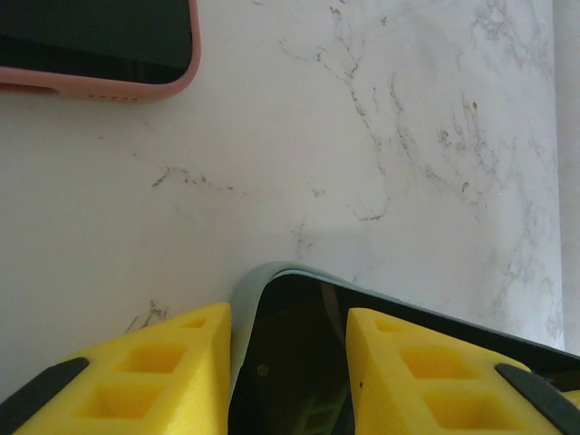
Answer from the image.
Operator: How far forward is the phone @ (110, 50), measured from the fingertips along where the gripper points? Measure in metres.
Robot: 0.008m in the pointing direction.
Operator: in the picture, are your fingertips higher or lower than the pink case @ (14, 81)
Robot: In the picture, the fingertips appear lower than the pink case @ (14, 81).
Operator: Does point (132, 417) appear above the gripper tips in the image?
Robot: No.
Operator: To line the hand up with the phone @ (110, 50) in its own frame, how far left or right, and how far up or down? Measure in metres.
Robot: It's 0.037m left and 0.067m up in the gripper's frame.
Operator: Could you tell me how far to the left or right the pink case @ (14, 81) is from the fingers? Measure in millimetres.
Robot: Approximately 48mm left.
